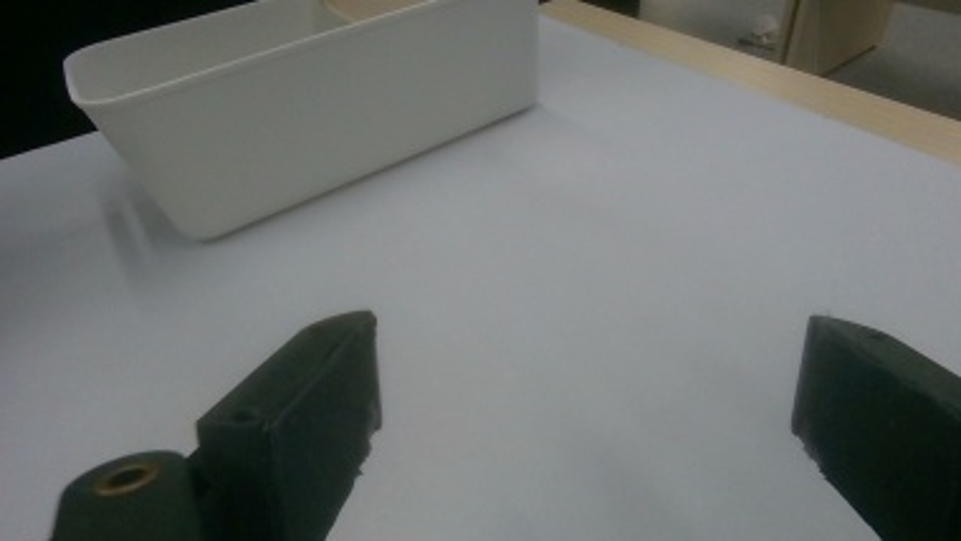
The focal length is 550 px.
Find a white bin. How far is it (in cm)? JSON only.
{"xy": [254, 102], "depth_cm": 29.4}
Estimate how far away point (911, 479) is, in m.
0.072
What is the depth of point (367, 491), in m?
0.213
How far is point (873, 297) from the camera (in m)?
0.256
